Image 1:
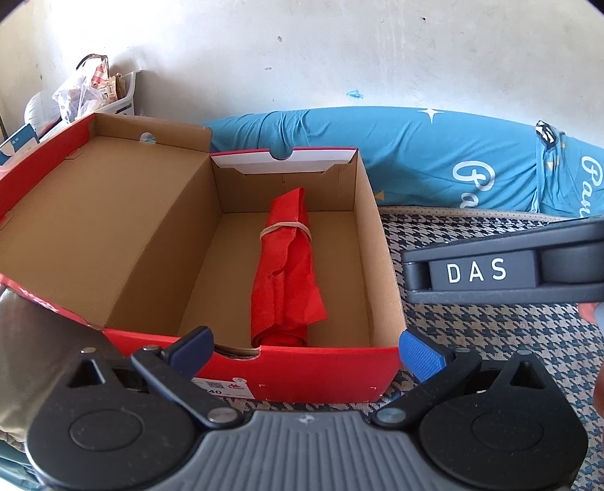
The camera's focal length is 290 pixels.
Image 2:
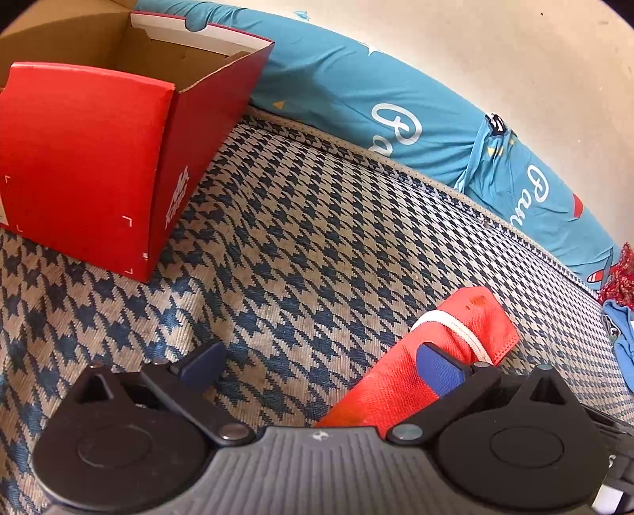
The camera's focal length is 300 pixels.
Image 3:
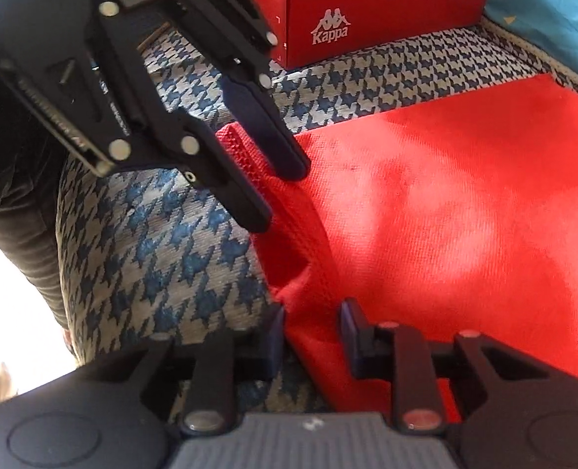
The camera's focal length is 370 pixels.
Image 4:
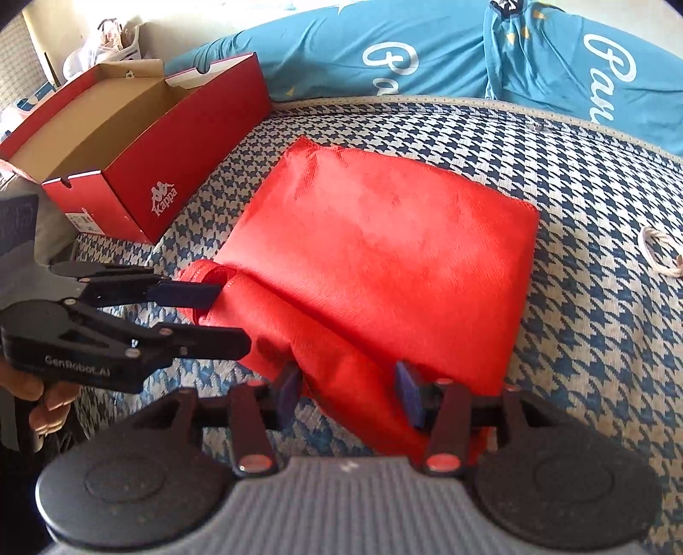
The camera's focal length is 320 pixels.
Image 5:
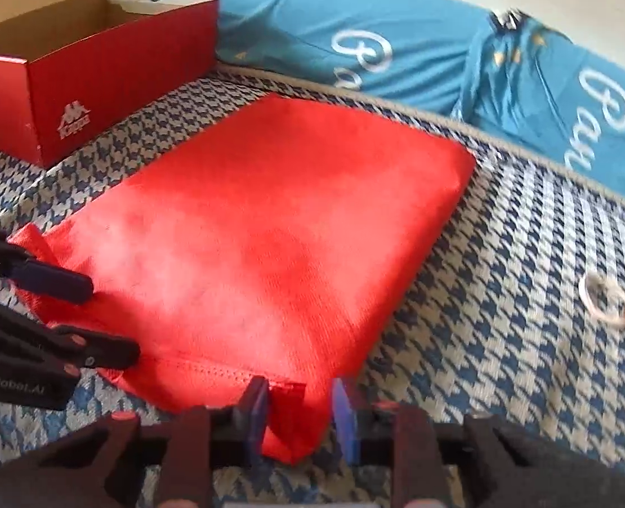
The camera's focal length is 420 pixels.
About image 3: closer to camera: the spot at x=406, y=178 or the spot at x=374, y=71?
the spot at x=406, y=178
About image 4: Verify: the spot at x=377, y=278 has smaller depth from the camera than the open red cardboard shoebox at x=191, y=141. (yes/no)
yes
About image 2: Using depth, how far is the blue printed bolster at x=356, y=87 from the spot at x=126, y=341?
43.0 centimeters
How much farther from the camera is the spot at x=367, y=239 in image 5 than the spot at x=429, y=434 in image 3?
22.6 centimeters
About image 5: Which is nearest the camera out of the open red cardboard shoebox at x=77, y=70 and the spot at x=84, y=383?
the spot at x=84, y=383
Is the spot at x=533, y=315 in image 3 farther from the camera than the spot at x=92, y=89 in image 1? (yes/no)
no
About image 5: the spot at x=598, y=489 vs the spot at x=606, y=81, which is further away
the spot at x=606, y=81
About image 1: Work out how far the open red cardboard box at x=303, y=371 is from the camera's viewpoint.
20.7 centimeters
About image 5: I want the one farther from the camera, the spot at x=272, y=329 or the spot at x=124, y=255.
the spot at x=124, y=255
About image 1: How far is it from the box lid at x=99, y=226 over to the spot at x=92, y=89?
36.1 centimeters
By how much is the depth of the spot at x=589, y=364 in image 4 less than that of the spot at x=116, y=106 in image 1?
30.2 centimeters
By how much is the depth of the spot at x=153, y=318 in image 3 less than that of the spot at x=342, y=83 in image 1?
31.6 centimeters
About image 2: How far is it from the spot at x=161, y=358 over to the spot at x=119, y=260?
6.3 centimeters
